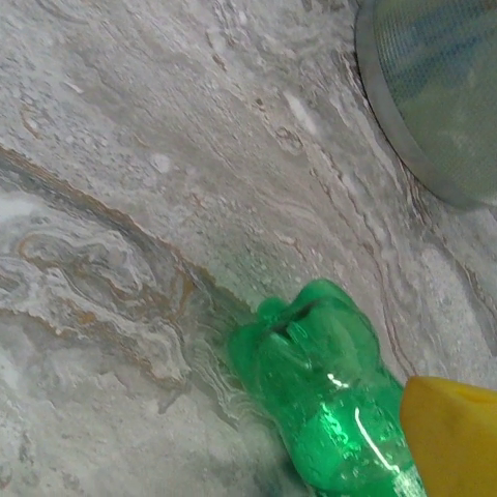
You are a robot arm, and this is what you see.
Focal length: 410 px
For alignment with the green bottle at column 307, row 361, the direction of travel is right.
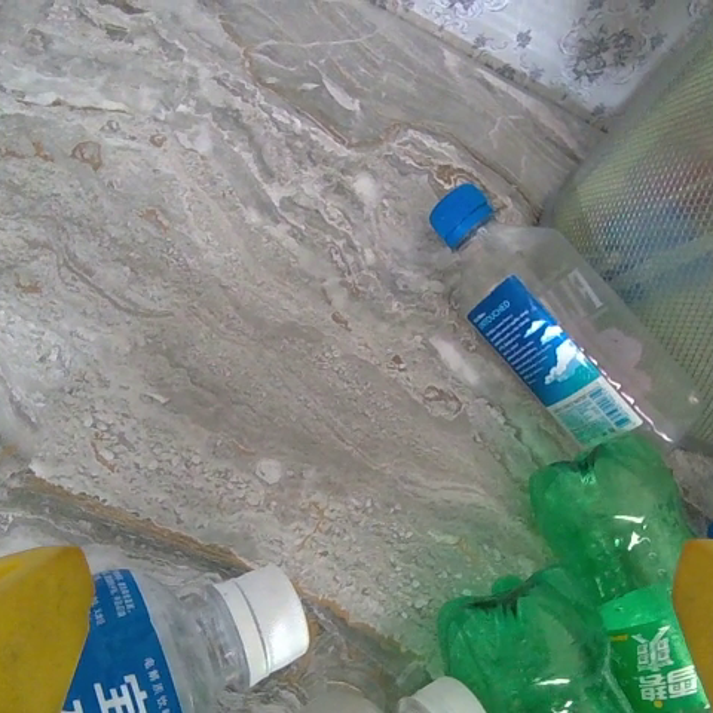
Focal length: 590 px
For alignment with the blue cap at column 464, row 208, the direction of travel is right.
